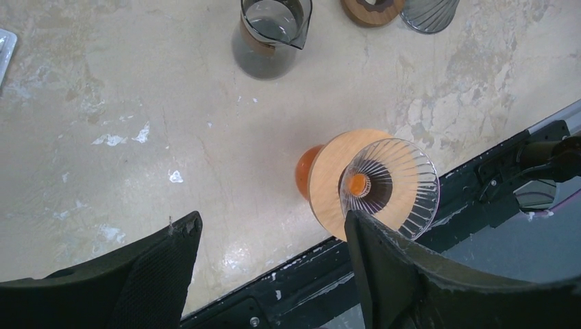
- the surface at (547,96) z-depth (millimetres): 523
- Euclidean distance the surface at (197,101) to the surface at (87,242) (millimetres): 235
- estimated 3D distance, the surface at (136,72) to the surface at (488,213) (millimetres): 585
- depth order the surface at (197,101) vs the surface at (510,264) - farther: surface at (510,264)
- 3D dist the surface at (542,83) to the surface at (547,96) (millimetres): 26
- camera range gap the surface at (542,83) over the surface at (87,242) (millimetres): 140
